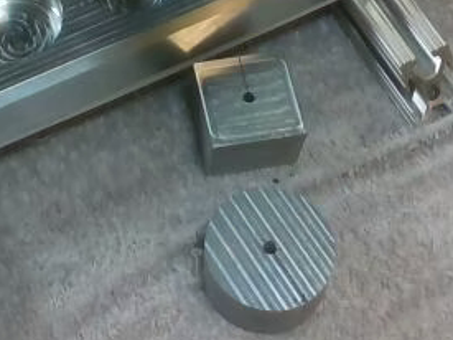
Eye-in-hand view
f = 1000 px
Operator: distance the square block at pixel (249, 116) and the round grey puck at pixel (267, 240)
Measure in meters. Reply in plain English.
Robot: distance from the square block at pixel (249, 116) to the round grey puck at pixel (267, 240) is roughly 0.052 meters
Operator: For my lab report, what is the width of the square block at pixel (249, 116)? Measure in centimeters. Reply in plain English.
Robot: The width across the square block at pixel (249, 116) works out to 4.0 centimeters.
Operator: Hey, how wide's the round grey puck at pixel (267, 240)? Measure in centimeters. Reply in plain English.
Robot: Edge to edge, the round grey puck at pixel (267, 240) spans 4.8 centimeters.
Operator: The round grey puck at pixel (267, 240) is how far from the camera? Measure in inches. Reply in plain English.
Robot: The round grey puck at pixel (267, 240) is at a depth of 14.9 inches.
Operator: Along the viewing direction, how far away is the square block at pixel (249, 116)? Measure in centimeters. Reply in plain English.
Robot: The square block at pixel (249, 116) sits 40.4 centimeters from the camera.
